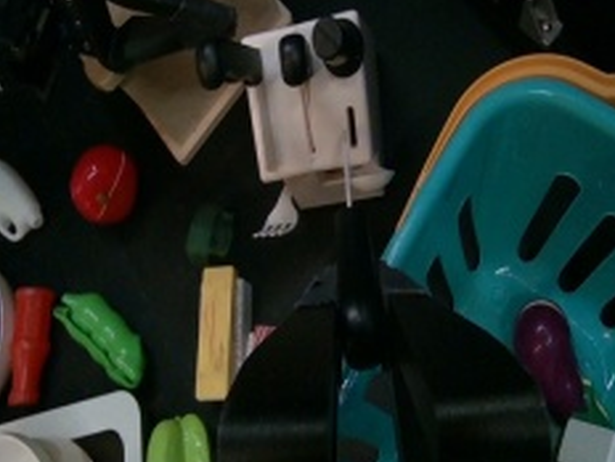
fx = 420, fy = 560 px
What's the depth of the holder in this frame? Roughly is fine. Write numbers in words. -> Twenty-four centimetres
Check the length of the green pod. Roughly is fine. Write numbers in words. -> Nine centimetres
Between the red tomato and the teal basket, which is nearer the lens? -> The teal basket
